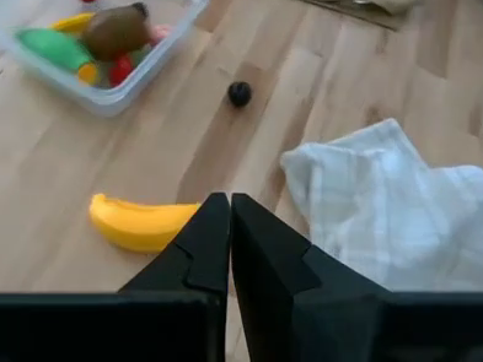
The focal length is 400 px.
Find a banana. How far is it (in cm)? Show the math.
Pixel: (140, 227)
Opposite edges: (140, 252), (144, 205)
Span in the image = √((144 - 140)² + (252 - 205)²) = 47 px
Actual span ≈ 3.6 cm
Distance = focal length · actual span / span in the image = 400 · 3.6 / 47 = 30.6 cm
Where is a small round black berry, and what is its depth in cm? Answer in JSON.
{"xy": [239, 92], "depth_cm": 39.3}
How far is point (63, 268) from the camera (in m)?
0.317
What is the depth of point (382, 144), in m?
0.390
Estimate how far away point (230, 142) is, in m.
0.385
